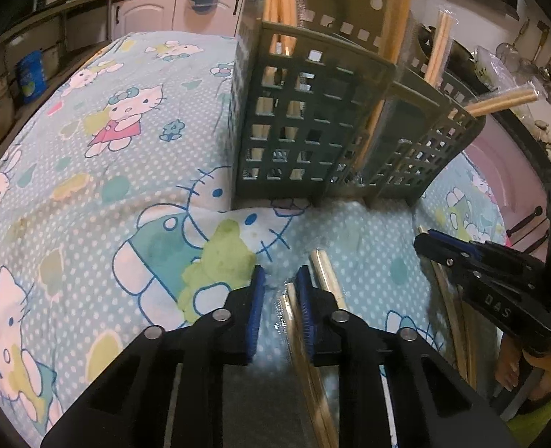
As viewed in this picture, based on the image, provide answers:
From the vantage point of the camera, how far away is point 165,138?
5.95 inches

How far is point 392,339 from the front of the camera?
64 millimetres

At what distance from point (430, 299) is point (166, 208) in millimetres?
196

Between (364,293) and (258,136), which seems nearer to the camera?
(258,136)

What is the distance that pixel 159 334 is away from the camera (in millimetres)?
66

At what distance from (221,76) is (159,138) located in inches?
5.66

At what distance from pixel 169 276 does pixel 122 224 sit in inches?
1.73

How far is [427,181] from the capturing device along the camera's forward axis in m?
0.164

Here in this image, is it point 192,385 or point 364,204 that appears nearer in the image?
point 192,385

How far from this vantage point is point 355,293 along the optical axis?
124 mm

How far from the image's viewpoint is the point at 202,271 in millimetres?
110

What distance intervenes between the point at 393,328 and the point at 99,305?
16.9cm

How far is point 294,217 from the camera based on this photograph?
0.463 feet

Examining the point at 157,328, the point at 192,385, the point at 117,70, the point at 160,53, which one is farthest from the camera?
the point at 160,53

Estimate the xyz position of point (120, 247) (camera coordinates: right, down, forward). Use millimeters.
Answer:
(-85, 13, 101)

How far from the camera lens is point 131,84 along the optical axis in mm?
188

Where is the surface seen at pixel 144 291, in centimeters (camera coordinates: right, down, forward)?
(-6.6, 3.4, 9.5)

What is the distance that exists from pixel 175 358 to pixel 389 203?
187mm

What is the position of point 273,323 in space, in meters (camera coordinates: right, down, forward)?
(-0.001, 0.050, 0.105)

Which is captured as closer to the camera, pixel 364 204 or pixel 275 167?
pixel 275 167

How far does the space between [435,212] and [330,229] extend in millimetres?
136

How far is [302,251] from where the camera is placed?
130 millimetres

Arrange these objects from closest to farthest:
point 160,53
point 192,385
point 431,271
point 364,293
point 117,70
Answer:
point 192,385
point 364,293
point 431,271
point 117,70
point 160,53
